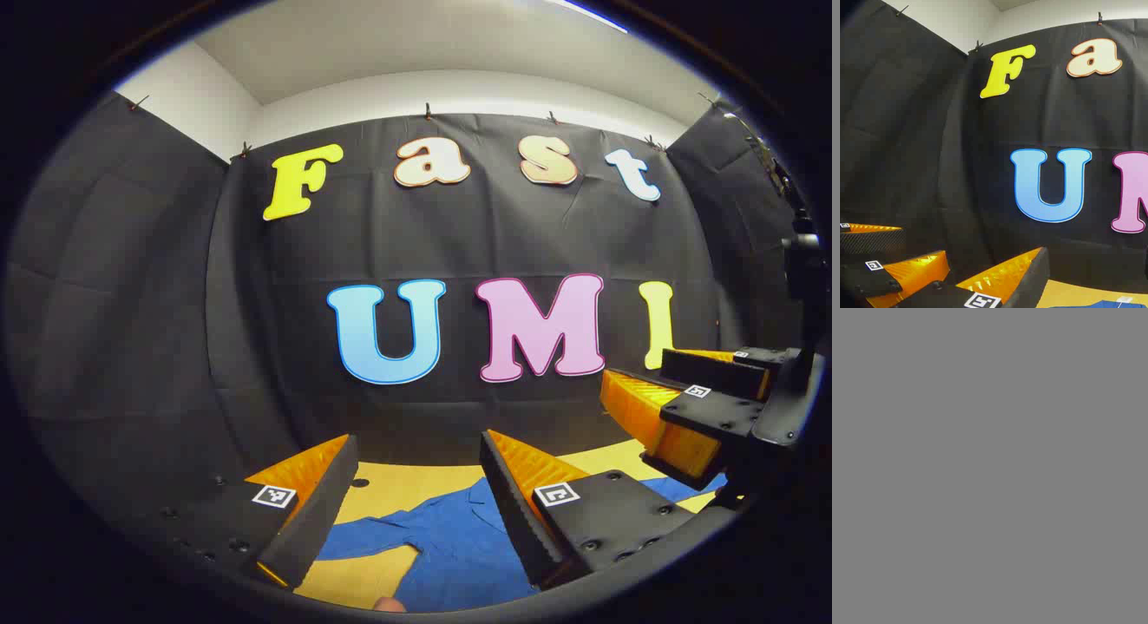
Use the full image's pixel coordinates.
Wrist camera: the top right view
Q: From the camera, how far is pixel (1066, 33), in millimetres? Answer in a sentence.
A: In camera coordinates, pixel (1066, 33) has a depth of 892 mm.
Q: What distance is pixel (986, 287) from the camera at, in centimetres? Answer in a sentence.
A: From where the picture was taken, pixel (986, 287) is about 8.8 cm away.
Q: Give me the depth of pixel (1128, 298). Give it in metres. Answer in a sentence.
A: The estimated depth of pixel (1128, 298) from the camera is 0.449 m.
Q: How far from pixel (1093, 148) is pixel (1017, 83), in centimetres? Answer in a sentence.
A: Taking depth into account, pixel (1017, 83) and pixel (1093, 148) are 56.6 cm apart.
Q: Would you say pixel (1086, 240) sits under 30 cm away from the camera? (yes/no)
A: No.
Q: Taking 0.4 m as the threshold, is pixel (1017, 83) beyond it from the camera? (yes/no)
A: Yes.
